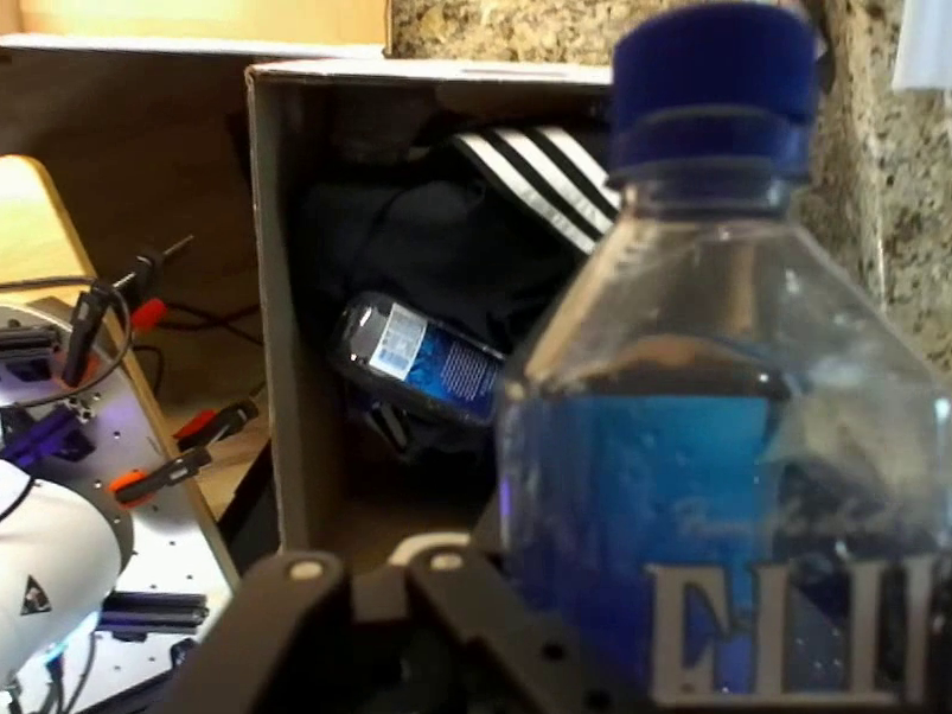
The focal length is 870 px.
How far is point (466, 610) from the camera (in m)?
0.104
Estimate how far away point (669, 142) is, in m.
0.127
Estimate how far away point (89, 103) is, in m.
1.521
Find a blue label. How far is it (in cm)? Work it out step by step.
Position in the image: (427, 356)
Edges: (443, 402), (474, 344)
Size in pixels = sqrt((474 - 443)**2 + (402 - 344)**2) = 66 px
True size ~ 4.9 cm
Distance from the camera = focal length * true size / size in pixels = 870 * 4.9 / 66 = 64.6 cm
